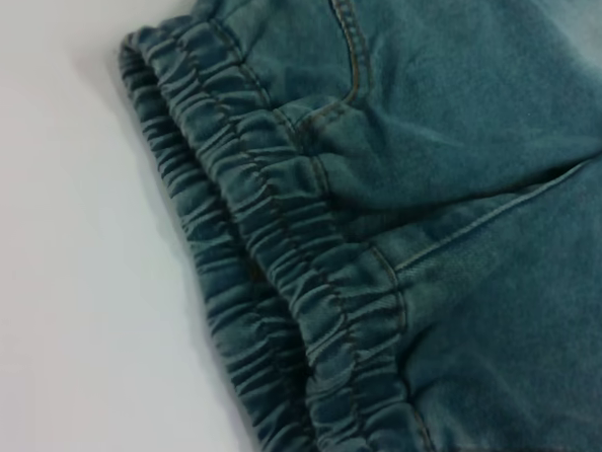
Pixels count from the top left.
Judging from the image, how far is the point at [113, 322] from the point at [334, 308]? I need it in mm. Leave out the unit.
79
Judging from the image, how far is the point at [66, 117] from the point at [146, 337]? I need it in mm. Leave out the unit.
93
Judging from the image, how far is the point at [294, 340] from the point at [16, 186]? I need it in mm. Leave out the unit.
115
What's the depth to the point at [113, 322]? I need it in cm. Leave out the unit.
21.8
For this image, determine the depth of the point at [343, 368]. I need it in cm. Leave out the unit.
21.9
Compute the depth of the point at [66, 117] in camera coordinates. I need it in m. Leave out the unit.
0.243
